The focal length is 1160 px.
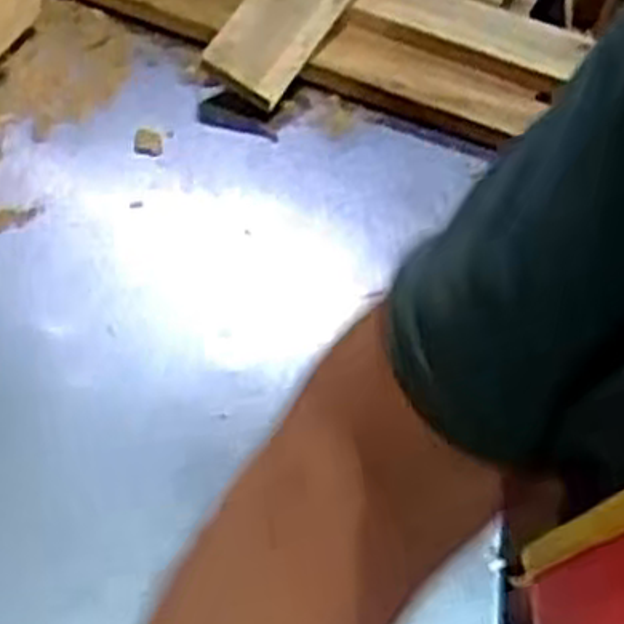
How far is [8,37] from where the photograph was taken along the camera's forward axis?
38.82 inches

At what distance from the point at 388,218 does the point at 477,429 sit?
572mm

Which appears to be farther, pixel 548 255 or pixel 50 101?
pixel 50 101

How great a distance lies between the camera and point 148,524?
690 millimetres

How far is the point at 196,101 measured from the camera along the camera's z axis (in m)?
0.973

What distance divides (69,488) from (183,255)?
22.1 cm

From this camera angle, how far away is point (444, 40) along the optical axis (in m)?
1.009

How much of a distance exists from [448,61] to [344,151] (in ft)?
0.423

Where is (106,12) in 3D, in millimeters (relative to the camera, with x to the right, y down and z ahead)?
(-184, -269, 1033)

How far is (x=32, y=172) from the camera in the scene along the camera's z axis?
2.967 feet

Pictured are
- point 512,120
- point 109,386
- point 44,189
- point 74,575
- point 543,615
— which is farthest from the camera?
point 512,120

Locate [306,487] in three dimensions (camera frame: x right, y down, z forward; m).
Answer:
(-0.002, 0.057, 0.383)

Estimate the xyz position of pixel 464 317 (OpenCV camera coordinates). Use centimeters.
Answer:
(4.6, 0.2, 35.7)

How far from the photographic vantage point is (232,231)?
0.877m

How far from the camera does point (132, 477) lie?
71.2 centimetres

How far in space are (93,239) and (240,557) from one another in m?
0.518

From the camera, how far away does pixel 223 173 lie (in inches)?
36.38

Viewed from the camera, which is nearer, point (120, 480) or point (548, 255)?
point (548, 255)

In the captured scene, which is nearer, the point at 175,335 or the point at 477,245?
the point at 477,245

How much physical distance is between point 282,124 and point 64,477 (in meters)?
0.395

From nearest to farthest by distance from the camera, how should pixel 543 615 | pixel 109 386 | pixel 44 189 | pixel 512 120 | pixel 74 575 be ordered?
1. pixel 543 615
2. pixel 74 575
3. pixel 109 386
4. pixel 44 189
5. pixel 512 120

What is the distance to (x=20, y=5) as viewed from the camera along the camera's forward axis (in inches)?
39.40

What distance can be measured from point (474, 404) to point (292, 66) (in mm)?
664
